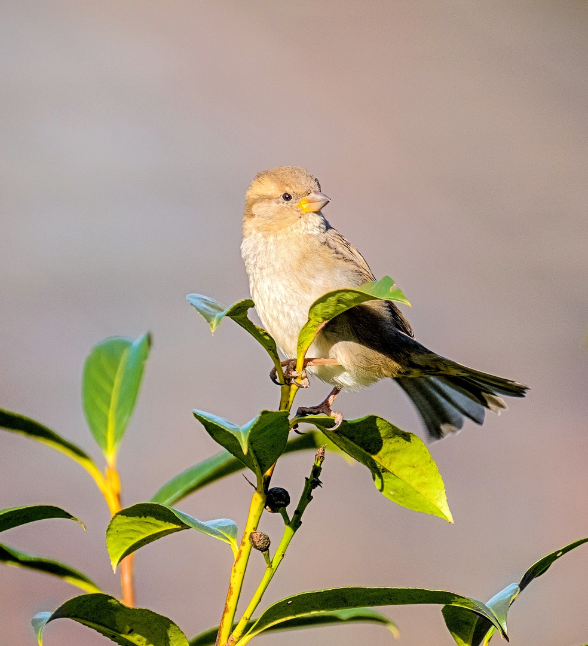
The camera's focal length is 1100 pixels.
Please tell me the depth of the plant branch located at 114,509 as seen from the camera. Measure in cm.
41.2 cm

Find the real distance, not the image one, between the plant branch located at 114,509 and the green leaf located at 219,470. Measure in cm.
4.2 cm

